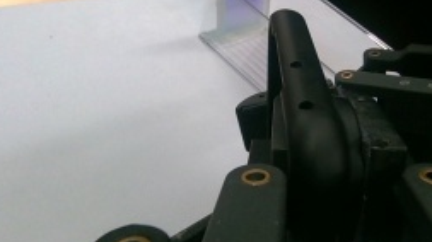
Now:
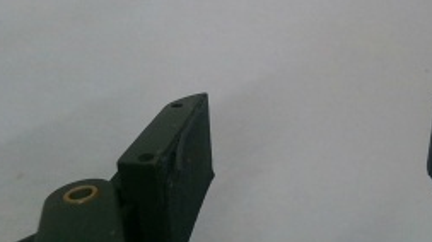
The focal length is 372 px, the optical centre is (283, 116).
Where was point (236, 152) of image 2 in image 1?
out of view
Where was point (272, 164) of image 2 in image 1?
out of view
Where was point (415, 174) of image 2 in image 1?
out of view
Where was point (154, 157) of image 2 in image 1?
on the gripper
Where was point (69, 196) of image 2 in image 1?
on the gripper
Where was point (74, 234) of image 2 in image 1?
on the gripper
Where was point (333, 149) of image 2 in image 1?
out of view
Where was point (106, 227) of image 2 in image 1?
on the gripper
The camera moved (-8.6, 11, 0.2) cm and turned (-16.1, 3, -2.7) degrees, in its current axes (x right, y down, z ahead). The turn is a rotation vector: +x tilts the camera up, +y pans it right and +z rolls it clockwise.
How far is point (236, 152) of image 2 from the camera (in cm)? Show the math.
In image 1: out of view, so can't triangulate
Depth by eye ~ 16.6 cm
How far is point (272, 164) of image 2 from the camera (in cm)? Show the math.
In image 1: out of view, so can't triangulate
Depth by eye ~ 17.1 cm
